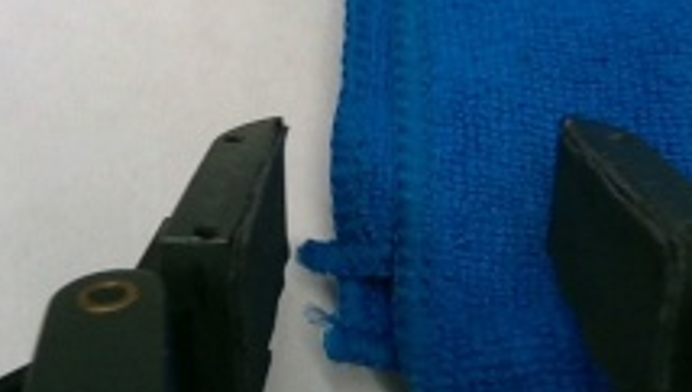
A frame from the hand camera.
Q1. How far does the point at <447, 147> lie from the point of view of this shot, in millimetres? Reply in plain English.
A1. The point at <447, 147> sits about 117 mm away.

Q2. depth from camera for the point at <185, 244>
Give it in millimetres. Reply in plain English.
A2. Roughly 70 mm from the viewpoint.

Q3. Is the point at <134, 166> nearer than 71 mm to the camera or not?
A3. no

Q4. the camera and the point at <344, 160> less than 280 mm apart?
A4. yes

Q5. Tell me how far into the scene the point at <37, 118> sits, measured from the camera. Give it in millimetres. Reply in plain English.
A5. Estimated at 139 mm.

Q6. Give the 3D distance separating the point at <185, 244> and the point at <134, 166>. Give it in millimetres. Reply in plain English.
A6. About 69 mm, straight-line.

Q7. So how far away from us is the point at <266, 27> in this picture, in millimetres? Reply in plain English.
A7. Roughly 144 mm.

